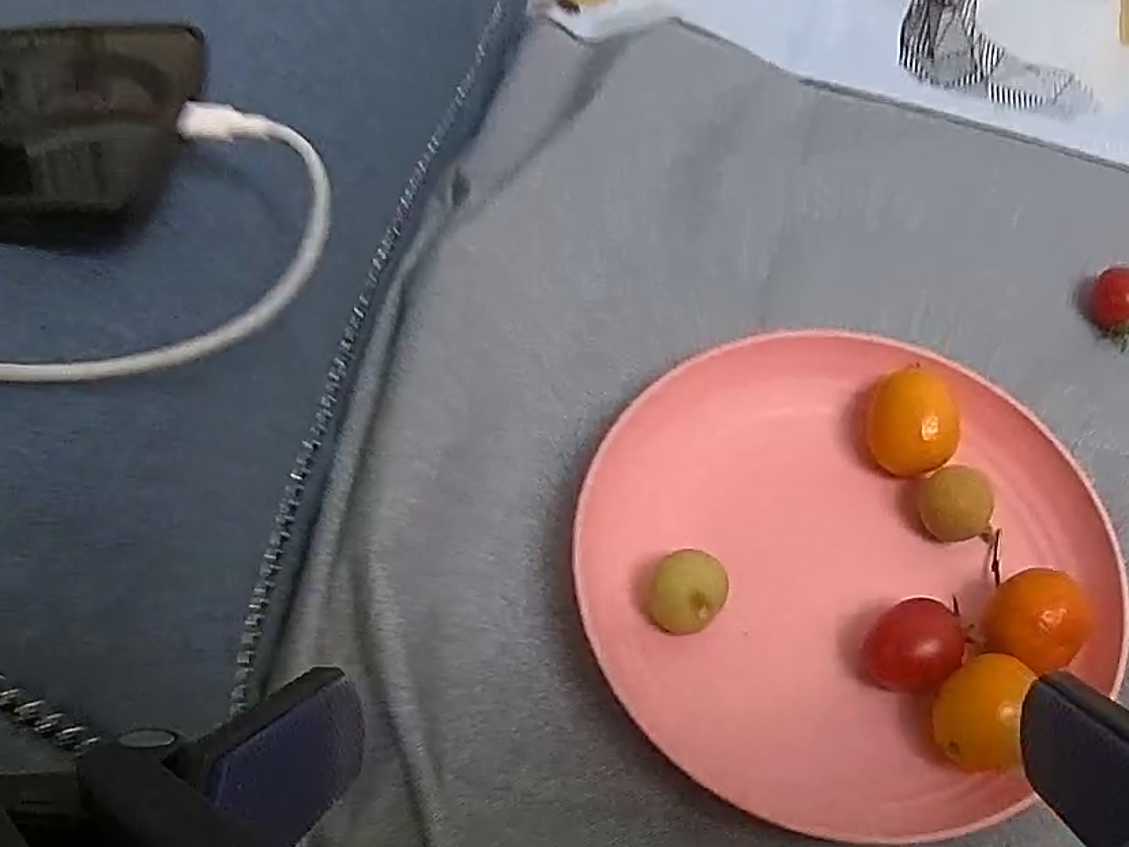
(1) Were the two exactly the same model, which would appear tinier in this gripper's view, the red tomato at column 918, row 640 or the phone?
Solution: the red tomato
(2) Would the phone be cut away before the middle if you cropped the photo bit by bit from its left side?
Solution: yes
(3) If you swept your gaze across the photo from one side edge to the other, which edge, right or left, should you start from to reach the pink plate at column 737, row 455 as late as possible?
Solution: left
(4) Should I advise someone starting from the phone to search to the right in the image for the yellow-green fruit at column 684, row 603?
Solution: yes
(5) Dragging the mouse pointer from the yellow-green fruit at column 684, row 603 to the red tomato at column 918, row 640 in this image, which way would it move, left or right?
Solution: right
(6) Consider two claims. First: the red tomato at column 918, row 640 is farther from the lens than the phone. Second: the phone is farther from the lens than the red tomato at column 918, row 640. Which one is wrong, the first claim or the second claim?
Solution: the second claim
